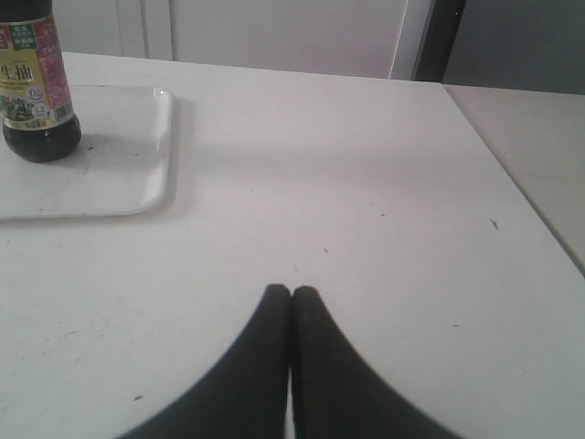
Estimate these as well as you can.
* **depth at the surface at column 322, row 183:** 47 centimetres
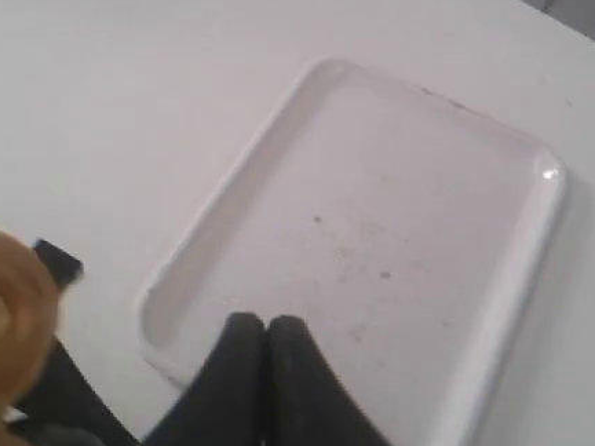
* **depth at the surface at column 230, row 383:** 9 centimetres
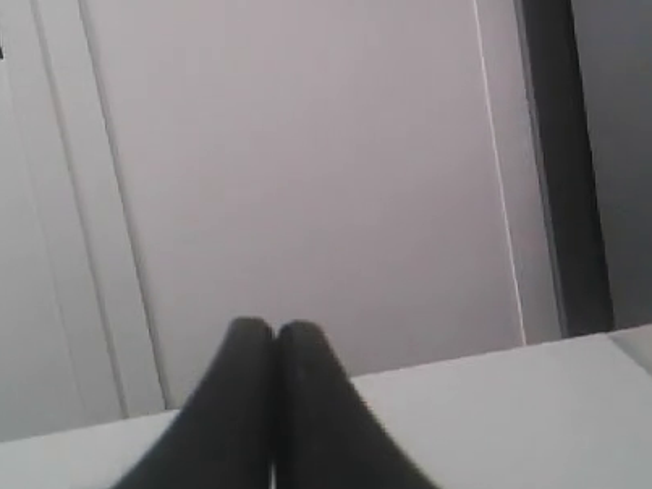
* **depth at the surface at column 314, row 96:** 112 centimetres
